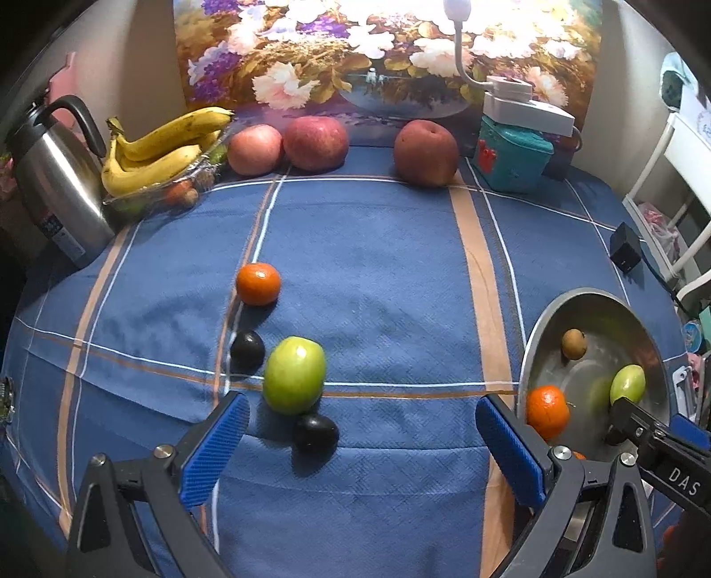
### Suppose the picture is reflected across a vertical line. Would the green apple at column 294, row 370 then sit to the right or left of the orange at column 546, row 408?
right

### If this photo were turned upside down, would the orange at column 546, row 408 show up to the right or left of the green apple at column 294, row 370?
left

